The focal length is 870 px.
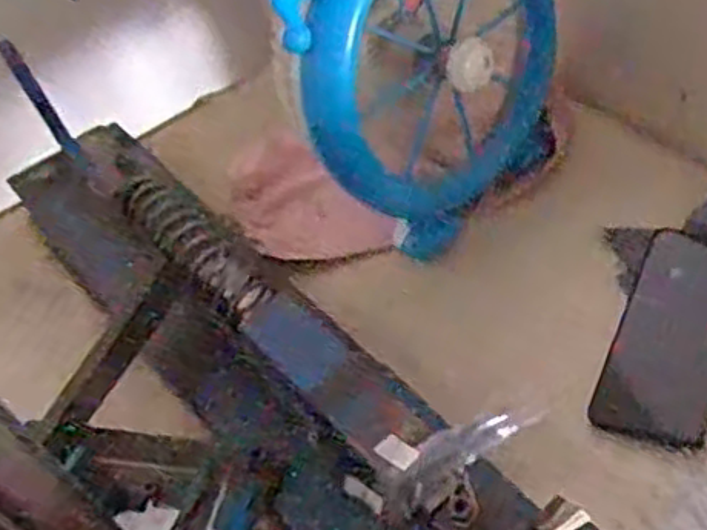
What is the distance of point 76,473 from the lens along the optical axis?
0.473 meters

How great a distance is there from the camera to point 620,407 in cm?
53.2

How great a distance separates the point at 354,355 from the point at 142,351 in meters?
0.161

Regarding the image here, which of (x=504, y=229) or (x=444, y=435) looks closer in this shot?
(x=444, y=435)

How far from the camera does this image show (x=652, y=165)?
660 millimetres

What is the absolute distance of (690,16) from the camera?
23.59 inches

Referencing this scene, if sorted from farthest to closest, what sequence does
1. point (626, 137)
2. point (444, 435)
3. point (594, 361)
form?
point (626, 137), point (594, 361), point (444, 435)

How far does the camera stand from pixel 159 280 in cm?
59.3

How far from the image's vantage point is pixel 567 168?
68.8 centimetres

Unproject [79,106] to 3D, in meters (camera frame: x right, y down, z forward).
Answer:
(-0.312, -0.189, 1.100)

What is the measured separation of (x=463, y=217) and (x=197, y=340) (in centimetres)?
21.6

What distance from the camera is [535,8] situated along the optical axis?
0.648 meters

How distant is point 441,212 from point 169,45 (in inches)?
24.33

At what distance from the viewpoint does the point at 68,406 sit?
0.570 m

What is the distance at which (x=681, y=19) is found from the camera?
0.605 meters

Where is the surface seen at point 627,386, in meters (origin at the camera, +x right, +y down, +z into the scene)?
(0.176, 0.079, 0.540)

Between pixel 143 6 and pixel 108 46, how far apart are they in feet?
0.215

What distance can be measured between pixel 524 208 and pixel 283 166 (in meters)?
0.212

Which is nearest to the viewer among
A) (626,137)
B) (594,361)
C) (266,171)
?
(594,361)

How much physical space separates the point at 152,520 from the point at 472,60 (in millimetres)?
341

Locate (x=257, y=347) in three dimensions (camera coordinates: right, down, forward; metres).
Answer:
(-0.046, 0.042, 0.471)
